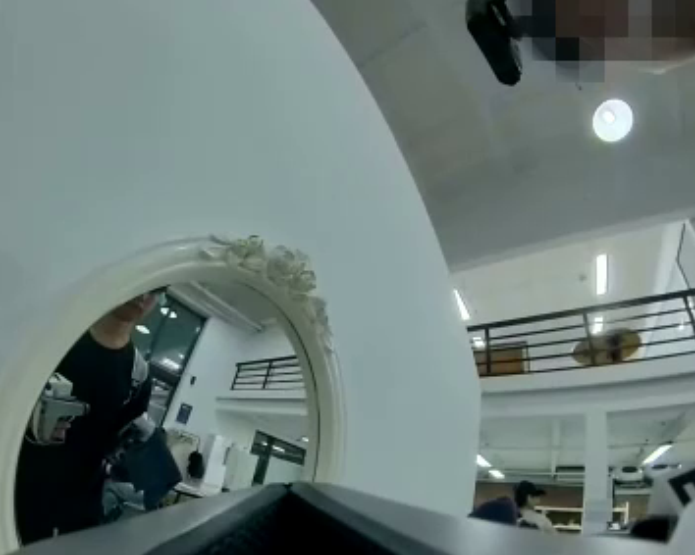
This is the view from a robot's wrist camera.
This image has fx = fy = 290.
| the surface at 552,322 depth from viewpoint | 3841 millimeters. |
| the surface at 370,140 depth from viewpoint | 1210 millimeters. |
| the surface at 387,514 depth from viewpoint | 72 millimeters. |
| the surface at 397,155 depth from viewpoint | 1493 millimeters. |
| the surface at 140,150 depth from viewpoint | 361 millimeters. |
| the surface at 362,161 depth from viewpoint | 1053 millimeters. |
